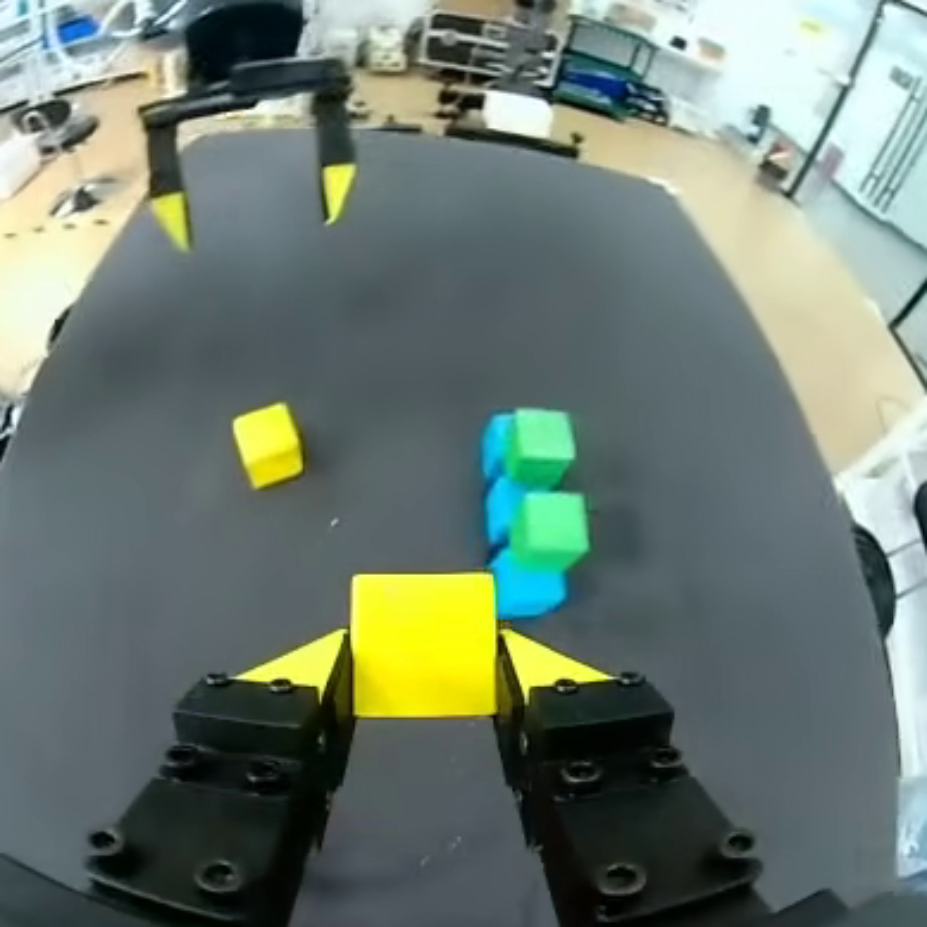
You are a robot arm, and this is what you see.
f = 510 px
Q1. Is the green cube @ 551,532 too wide for gripper fingers that max out at 5 centimeters?
A1. No

Q2. Toward which side of the frame must the blue cube @ 530,592 be moved to get to the yellow cube @ 270,449? Say left or right.
A2. Left

Q3. Getting the yellow cube @ 270,449 to the green cube @ 551,532 means moving it which way on screen, right or left?
A3. Right

